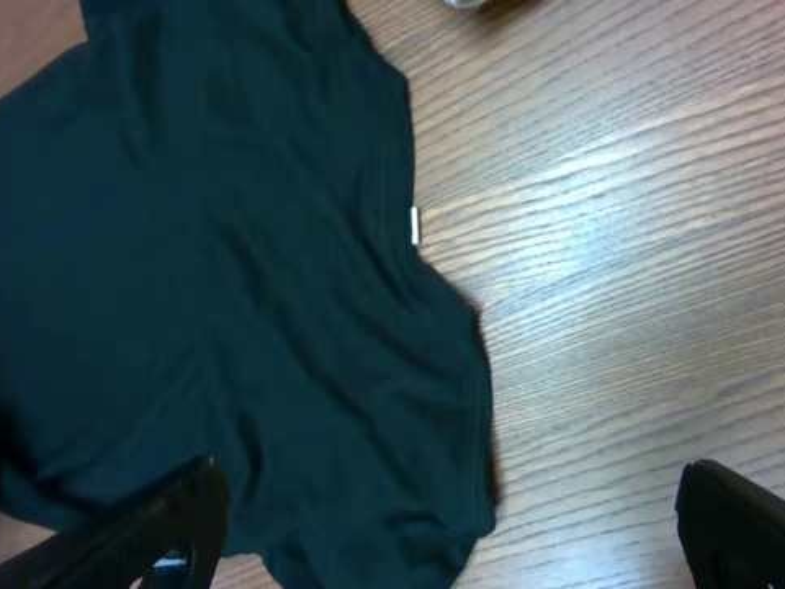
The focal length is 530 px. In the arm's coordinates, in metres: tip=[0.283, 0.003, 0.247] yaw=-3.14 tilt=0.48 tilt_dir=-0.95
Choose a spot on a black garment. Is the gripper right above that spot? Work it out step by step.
Black garment: at (192, 308)
Where the gripper would land: (569, 330)
Error right in the image ≈ -0.303 m
Error up in the image ≈ 0.004 m
Image right, in the arm's axes = (cos(yaw), sin(yaw)) = (cos(-3.14), sin(-3.14)) = (-1.000, -0.002)
Image up, in the arm's axes = (-sin(yaw), cos(yaw)) = (0.002, -1.000)
Move = error right · image right + error up · image up = -0.303 · (-1.000, -0.002) + 0.004 · (0.002, -1.000) = (0.303, -0.003) m
Target = tip + move = (0.283, 0.003) + (0.303, -0.003) = (0.586, 0.000) m
Length of the move = √(0.303² + (-0.003)²) = 0.303 m
Lined up (within 0.02 m)? 0.303 ≥ 0.02, so no
